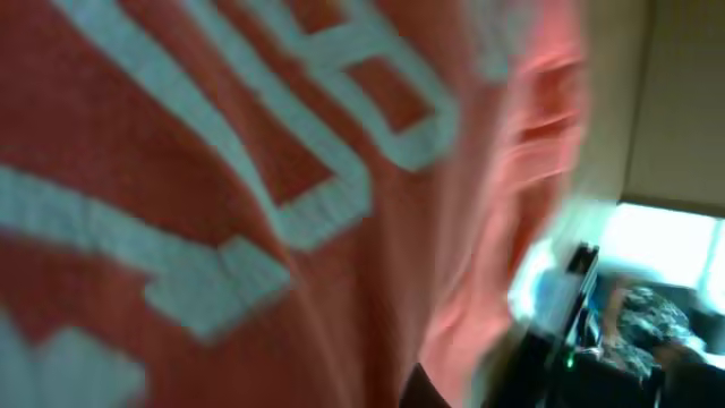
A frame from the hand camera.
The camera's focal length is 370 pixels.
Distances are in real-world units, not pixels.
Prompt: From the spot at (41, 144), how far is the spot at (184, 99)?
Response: Approx. 2.6cm

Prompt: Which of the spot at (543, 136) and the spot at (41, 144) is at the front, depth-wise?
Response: The spot at (41, 144)

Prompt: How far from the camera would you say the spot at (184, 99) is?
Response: Approx. 7.7cm

